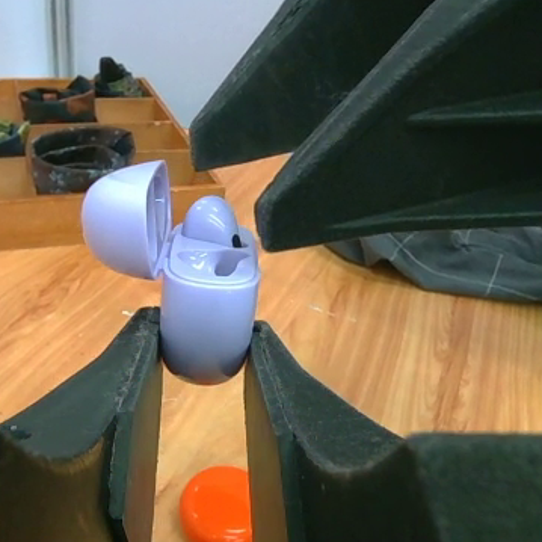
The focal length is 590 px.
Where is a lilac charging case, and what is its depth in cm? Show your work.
Position in the image: (209, 275)
Edge pixels: (123, 169), (245, 356)
Span in pixels = √((245 - 123)² + (356 - 169)²) = 223 px
Actual span ≈ 4.7 cm
Distance = focal length × actual span / span in pixels = 590 × 4.7 / 223 = 12.4 cm
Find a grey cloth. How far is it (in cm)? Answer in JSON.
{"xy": [518, 264], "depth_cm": 51.9}
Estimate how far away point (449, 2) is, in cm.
10.6
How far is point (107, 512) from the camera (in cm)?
8.0
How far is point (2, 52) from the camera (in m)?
0.840
